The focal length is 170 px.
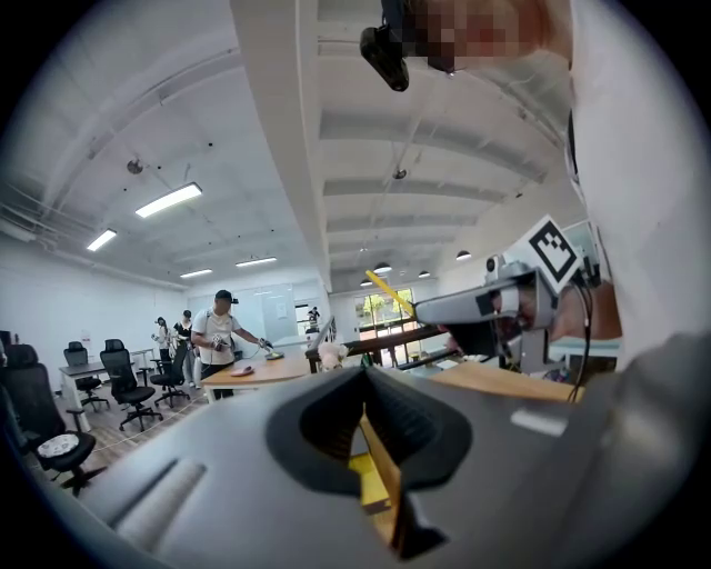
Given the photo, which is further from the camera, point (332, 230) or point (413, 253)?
point (413, 253)

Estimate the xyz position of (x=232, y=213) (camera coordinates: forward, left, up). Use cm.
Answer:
(318.1, 293.6, 161.8)

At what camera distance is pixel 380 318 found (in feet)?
18.403

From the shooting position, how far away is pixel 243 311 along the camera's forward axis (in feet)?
15.816

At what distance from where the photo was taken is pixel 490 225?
468.5cm

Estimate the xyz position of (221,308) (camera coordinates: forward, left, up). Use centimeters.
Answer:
(155.2, 153.5, -27.7)

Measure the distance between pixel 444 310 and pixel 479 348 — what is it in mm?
81

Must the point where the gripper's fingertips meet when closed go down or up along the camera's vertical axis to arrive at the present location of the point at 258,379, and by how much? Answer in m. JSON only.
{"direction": "down", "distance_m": 0.715}

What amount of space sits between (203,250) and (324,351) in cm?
604.9

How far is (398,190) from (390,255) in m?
3.017

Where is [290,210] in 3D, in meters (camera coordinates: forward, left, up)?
(3.708, 1.670, 1.772)

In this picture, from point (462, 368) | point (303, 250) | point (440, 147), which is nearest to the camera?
point (462, 368)

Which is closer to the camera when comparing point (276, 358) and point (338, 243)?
point (276, 358)

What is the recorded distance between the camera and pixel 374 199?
12.861 feet

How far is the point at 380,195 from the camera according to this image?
3771 mm

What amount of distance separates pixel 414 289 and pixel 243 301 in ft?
20.363

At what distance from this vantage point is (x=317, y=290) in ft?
18.137

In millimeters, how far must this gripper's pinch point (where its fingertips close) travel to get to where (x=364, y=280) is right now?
5844

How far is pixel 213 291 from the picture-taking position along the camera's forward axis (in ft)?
15.438

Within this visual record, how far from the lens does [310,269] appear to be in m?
5.507

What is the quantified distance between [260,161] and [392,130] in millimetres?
2113

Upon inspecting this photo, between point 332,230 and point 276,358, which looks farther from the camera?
point 332,230

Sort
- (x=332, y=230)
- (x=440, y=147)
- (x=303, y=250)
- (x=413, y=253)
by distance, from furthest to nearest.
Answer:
(x=413, y=253) > (x=303, y=250) > (x=332, y=230) > (x=440, y=147)

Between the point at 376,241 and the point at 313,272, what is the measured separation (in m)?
2.387

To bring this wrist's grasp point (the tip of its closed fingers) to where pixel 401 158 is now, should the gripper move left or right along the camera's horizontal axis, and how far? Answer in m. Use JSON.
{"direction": "right", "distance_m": 0.555}

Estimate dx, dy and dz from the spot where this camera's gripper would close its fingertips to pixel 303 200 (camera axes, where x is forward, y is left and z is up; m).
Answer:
(1.190, 0.480, 0.759)

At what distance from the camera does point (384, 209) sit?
4.446 metres
